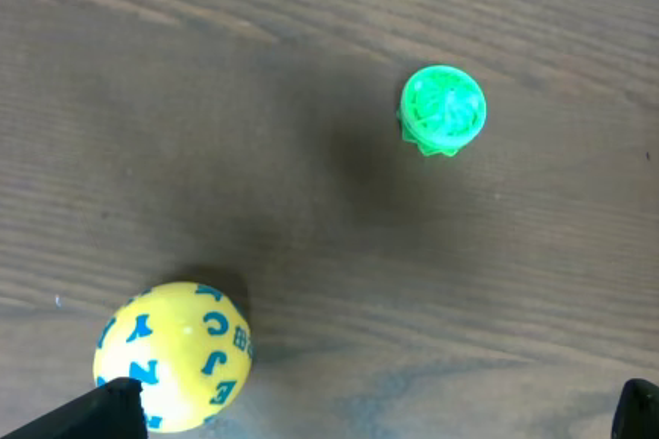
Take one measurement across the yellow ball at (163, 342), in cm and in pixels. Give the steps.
Real span ≈ 6.0 cm
Opposite edges: (123, 307), (231, 400)
Apparent span = sqrt((231 - 123)^2 + (400 - 307)^2) = 143 px
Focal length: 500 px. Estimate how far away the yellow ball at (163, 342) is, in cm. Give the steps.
Distance = focal length * real span / apparent span = 500 * 6.0 / 143 = 21.0 cm
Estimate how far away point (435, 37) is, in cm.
33.1
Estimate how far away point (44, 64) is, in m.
0.284
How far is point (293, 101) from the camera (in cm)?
30.3
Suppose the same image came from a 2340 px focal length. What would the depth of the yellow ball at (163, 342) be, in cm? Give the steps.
Distance = focal length * real span / apparent span = 2340 * 6.0 / 143 = 98.2 cm
